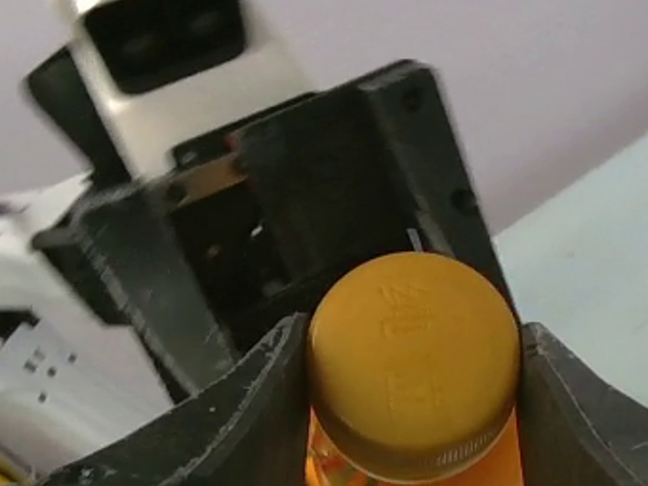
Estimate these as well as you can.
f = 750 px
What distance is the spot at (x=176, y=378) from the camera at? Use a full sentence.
The depth of the spot at (x=176, y=378) is 20.8 centimetres.
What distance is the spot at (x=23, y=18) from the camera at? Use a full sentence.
The depth of the spot at (x=23, y=18) is 70.5 centimetres.
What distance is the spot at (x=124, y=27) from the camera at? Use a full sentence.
The depth of the spot at (x=124, y=27) is 19.6 centimetres.
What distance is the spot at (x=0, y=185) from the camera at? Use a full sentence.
The depth of the spot at (x=0, y=185) is 76.5 centimetres.
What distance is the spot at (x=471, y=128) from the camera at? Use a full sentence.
The depth of the spot at (x=471, y=128) is 89.5 centimetres.
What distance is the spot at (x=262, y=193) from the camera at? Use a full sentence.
The depth of the spot at (x=262, y=193) is 22.0 centimetres.
